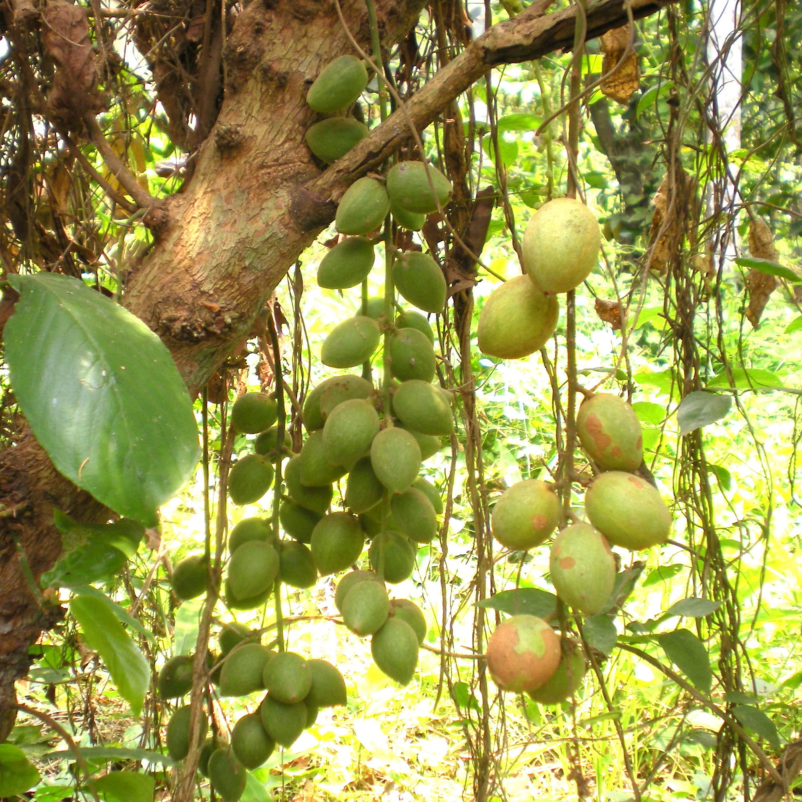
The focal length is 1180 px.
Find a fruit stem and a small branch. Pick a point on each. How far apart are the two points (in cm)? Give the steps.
Fruit stem: pixel (279, 462), depth ≈ 63.4 cm
Small branch: pixel (119, 166), depth ≈ 59.9 cm
Difference across the image ≈ 17.1 cm
Depth difference = 63.4 - 59.9 = 3.5 cm
Total distance = sqrt(difference across the image^2 + depth difference^2) = sqrt(17.1^2 + 3.5^2) = 17.5 cm
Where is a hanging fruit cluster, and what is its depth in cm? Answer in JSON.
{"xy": [602, 446], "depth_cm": 45.7}
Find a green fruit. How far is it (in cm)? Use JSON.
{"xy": [560, 245], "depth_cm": 44.4}
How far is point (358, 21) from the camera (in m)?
0.618
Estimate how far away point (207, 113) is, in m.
0.672
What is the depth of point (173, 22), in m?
0.707
